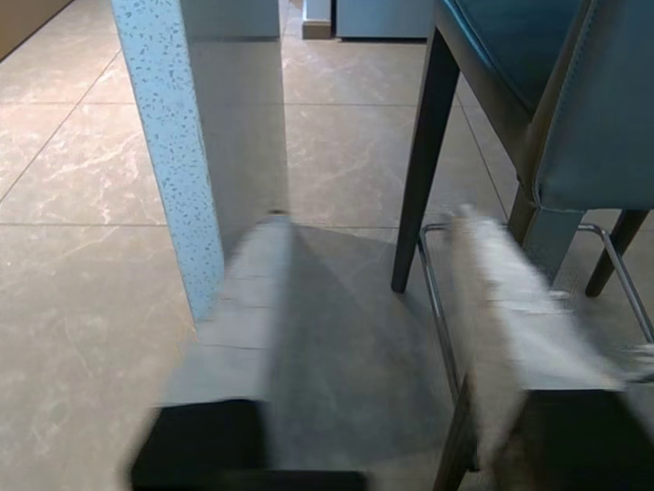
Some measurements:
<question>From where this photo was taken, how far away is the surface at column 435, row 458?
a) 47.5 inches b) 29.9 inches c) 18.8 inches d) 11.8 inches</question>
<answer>b</answer>
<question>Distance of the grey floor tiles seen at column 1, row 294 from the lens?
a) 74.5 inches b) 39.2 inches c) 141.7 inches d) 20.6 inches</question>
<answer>b</answer>
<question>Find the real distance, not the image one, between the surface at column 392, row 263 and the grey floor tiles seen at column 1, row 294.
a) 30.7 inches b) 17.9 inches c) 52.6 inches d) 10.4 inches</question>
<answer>a</answer>
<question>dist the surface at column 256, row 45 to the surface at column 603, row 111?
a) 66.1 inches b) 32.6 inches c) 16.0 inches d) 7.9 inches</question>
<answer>c</answer>
